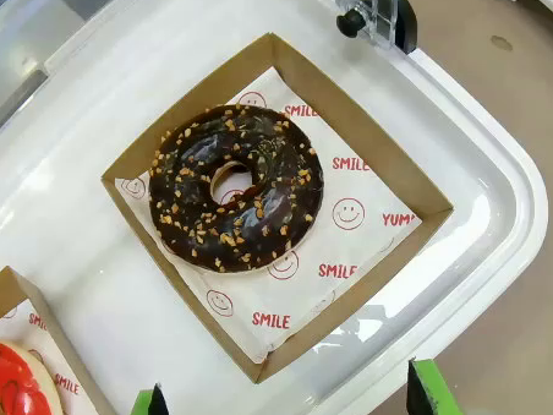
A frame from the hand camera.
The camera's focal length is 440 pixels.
depth at the surface at (487, 301):
202 mm.
the surface at (437, 0) to the surface at (5, 91) dist:
306 mm.
the surface at (159, 250) depth estimate:
227 mm.
camera range to the surface at (437, 0):
272 mm.
estimated depth of the surface at (198, 125):
233 mm.
closer: the surface at (552, 402) or the surface at (5, 91):
The surface at (552, 402).
measured distance the surface at (198, 125) to the surface at (487, 301):
176 mm.
the surface at (335, 213) distance from lens:
243 mm.
